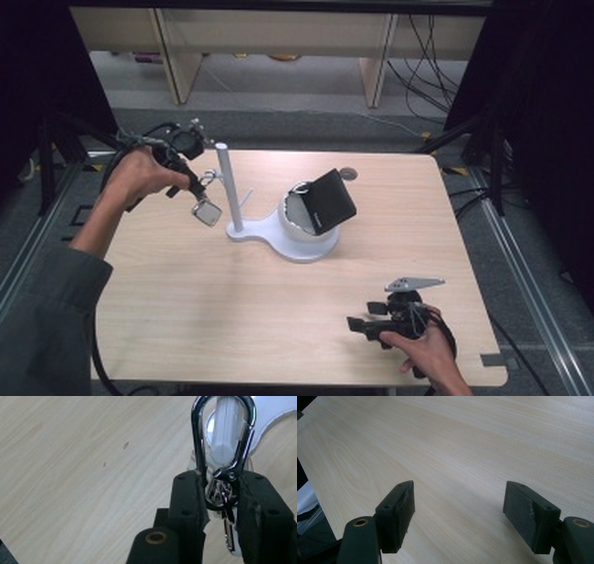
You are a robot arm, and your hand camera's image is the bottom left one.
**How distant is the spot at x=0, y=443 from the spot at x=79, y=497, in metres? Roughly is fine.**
Estimated: 0.12 m.

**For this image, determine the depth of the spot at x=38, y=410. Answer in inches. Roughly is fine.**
Looks like 14 in.

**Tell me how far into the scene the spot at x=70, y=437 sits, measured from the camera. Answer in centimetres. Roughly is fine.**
It's about 35 cm away.

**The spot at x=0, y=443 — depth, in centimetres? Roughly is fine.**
Estimated at 37 cm.

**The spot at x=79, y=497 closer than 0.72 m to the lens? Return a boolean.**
True

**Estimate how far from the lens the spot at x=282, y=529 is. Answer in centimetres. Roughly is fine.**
7 cm or so.

